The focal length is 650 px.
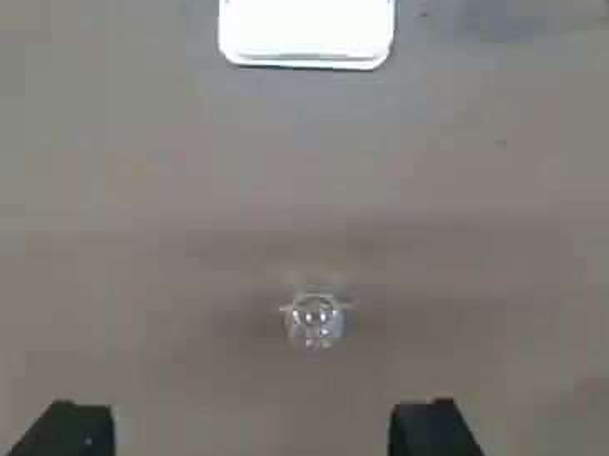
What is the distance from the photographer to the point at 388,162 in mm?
596

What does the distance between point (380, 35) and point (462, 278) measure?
239mm

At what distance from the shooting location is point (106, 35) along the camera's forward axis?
1.880ft

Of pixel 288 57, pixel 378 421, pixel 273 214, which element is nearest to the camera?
pixel 288 57

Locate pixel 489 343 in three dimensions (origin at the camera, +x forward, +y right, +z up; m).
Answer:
(0.631, 0.179, -0.112)

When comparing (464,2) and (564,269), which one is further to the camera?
(564,269)

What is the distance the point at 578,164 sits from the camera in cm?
59.6

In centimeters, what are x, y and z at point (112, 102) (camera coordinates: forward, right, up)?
(58.5, -17.4, 11.5)

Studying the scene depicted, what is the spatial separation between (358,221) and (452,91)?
5.75 inches

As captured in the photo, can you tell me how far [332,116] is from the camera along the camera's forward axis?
1.927 ft

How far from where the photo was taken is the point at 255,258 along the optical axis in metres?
0.614

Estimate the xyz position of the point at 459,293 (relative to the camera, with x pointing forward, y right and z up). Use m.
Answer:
(0.621, 0.148, -0.062)

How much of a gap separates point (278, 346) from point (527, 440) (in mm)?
267

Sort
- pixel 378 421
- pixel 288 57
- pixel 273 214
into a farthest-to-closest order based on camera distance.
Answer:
pixel 378 421 → pixel 273 214 → pixel 288 57

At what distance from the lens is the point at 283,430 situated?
0.649 m

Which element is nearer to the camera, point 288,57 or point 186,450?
point 288,57

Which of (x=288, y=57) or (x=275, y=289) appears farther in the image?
(x=275, y=289)

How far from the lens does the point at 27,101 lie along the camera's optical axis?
58.5cm

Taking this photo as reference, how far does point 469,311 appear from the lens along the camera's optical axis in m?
0.624

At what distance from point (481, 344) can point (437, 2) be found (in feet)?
1.064

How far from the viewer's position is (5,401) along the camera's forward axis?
645 mm

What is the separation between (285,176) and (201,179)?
0.078m

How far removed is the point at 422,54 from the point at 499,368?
1.020ft
